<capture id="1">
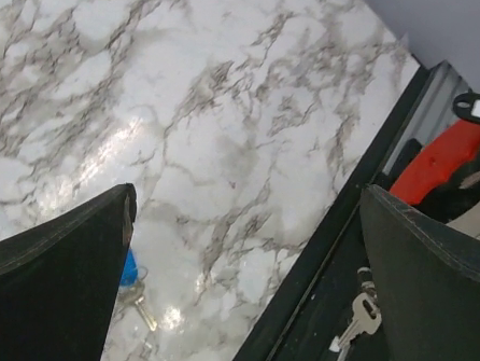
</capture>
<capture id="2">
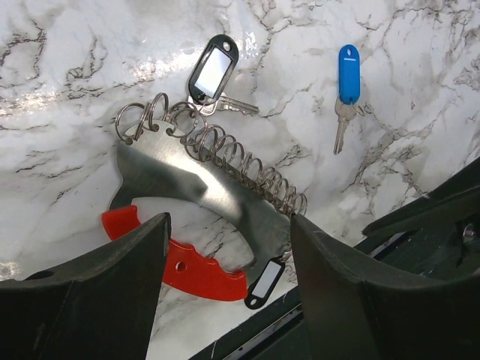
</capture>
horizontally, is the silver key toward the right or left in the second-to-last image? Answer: left
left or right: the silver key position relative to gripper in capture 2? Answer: right
